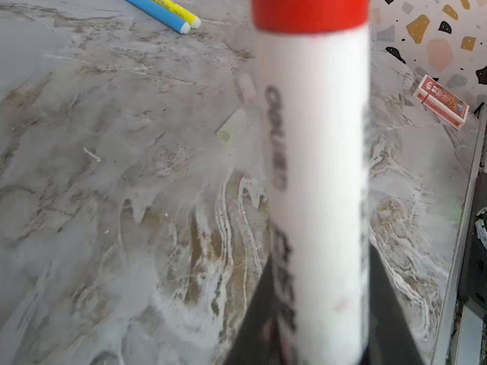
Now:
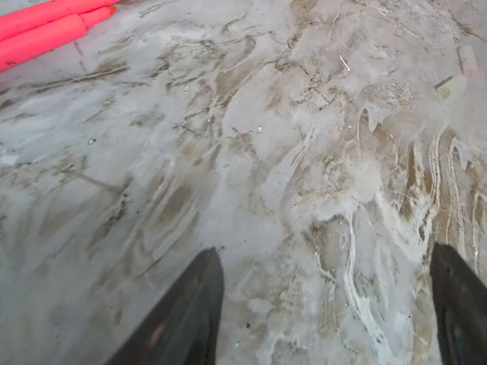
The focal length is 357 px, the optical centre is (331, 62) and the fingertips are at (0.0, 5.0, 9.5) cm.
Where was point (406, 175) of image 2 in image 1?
[189, 251]
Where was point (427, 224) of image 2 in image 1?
[220, 293]
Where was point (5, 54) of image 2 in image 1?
out of view
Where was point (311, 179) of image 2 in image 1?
[52, 331]
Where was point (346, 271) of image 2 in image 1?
out of view
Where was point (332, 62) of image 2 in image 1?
[72, 161]
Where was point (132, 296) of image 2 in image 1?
out of view
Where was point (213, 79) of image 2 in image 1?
out of view
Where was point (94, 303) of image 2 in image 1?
out of view
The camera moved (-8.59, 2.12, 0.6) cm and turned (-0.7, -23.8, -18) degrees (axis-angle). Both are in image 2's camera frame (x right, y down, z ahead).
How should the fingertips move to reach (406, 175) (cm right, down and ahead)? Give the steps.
Same point in image 1: (189, 251)
Lens distortion: small
With the camera's turn undone = (189, 251) rotated by (0.7, 23.8, 18) degrees = (298, 202)
Shift in x = 298 - 406 = -108 px
Pixels from centre = 298 - 331 = -33 px
Depth = (focal length * move right - pixels from centre * move ahead) / shift = (357 * (-8.59) - (-33) * 0.6) / (-108) = (-3066.63 - (-19.8)) / (-108) = -3046.83 / (-108) = 28.2 cm
Right of the camera ≈ 5.9 cm
Down from the camera ≈ 8.3 cm
Offset = (right, down, depth) - fingertips = (5.9, 8.3, 28.2) - (0.0, 5.0, 9.5) = (5.9, 3.3, 18.7) cm
Would closing now pinch that exact spot? no
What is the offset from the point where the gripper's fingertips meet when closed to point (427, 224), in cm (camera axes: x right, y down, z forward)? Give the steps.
Same point in image 1: (220, 293)
Lens distortion: small
With the camera's turn undone = (220, 293) rotated by (0.7, 23.8, 18) degrees = (310, 250)
Shift in x = 310 - 427 = -117 px
Pixels from centre = 310 - 331 = -21 px
Depth = (focal length * move right - pixels from centre * move ahead) / shift = (357 * (-8.59) - (-21) * 0.6) / (-117) = (-3066.63 - (-12.6)) / (-117) = -3054.03 / (-117) = 26.1 cm
Right of the camera ≈ 7.0 cm
Down from the camera ≈ 11.1 cm
Offset = (right, down, depth) - fingertips = (7.0, 11.1, 26.1) - (0.0, 5.0, 9.5) = (7.0, 6.1, 16.6) cm
Would closing now pinch that exact spot? no
